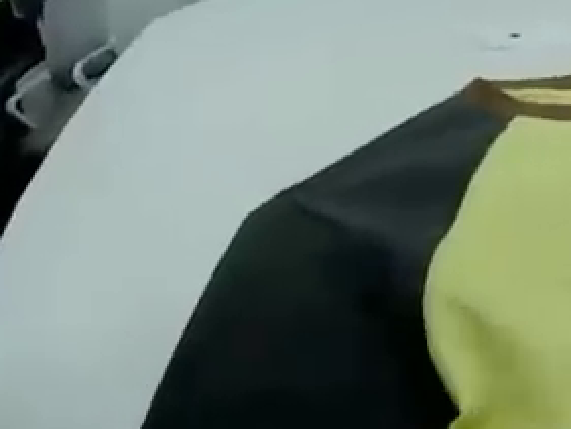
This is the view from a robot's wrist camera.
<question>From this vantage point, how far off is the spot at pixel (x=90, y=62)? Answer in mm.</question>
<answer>The distance from the camera to the spot at pixel (x=90, y=62) is 1566 mm.</answer>
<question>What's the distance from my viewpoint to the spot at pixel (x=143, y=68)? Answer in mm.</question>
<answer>Seen from the camera, the spot at pixel (x=143, y=68) lies at a depth of 541 mm.</answer>
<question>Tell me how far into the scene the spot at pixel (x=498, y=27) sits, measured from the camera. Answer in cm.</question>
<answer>The distance from the camera to the spot at pixel (x=498, y=27) is 33.8 cm.</answer>
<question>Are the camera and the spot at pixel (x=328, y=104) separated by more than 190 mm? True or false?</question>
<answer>True.</answer>
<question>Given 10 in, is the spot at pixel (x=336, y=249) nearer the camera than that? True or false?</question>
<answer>True.</answer>
